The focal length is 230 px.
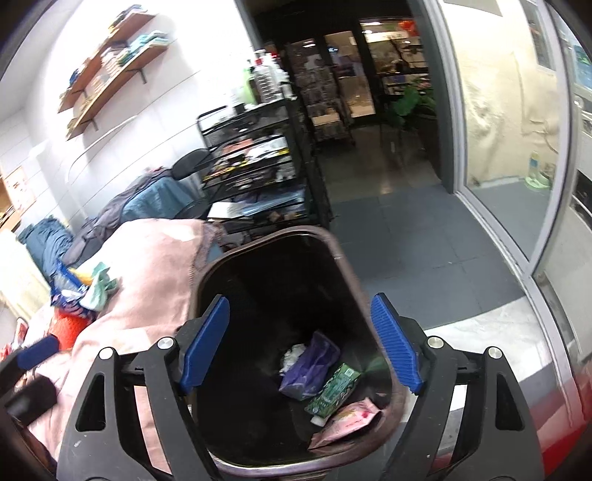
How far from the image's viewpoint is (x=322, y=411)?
33.2 cm

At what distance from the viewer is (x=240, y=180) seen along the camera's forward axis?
683 mm

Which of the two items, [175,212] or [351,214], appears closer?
[175,212]

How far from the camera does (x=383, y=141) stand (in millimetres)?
2618

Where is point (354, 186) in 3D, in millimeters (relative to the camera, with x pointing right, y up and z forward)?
(457, 448, 1845)

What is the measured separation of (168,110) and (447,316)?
184.3cm

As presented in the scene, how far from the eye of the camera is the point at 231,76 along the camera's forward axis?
733 mm

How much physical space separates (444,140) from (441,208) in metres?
0.450

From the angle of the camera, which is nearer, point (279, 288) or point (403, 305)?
point (279, 288)

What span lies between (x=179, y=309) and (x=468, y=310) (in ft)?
3.202

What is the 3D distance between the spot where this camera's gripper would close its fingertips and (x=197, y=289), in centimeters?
21.9

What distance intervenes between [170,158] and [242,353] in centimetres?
144.3

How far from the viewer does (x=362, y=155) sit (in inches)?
94.04

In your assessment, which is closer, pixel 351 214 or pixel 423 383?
pixel 423 383

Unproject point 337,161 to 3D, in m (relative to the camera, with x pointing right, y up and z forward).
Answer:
(0.423, 0.895, 2.474)

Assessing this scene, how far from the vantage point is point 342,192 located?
1821mm

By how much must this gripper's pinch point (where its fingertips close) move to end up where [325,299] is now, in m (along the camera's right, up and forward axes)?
(0.043, -0.068, 0.257)

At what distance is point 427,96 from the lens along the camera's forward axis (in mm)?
1468

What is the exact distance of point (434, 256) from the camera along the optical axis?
0.985m

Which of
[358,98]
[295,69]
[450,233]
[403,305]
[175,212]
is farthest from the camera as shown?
[358,98]

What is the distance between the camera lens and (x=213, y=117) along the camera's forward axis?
1132 mm

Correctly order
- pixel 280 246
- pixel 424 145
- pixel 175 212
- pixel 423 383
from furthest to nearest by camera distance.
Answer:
pixel 424 145 → pixel 175 212 → pixel 280 246 → pixel 423 383

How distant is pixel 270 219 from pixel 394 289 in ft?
2.030

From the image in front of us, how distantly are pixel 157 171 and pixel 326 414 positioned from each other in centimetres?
147.8

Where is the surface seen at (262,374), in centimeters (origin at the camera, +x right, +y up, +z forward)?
(-7.3, -26.6, 38.7)

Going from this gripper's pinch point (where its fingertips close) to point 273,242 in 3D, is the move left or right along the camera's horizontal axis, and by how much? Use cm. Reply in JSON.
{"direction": "left", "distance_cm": 4.0}

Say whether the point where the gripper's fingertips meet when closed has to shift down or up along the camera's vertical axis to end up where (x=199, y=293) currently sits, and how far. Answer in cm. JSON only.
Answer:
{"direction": "down", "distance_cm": 3.9}
